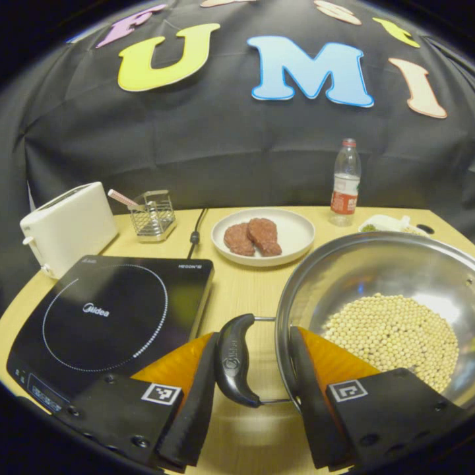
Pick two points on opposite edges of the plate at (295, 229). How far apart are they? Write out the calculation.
Real size ~ 21.0 cm
Opposite edges: (211, 237), (314, 237)
Apparent size = 314 - 211 = 103 px
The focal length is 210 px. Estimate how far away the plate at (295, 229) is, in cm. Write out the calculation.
Depth = focal length * real size / apparent size = 210 * 21.0 / 103 = 42.8 cm
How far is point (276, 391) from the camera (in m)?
0.17
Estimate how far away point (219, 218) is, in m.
0.55
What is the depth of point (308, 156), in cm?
49.7
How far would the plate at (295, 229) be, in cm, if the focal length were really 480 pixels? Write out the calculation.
Depth = focal length * real size / apparent size = 480 * 21.0 / 103 = 97.9 cm
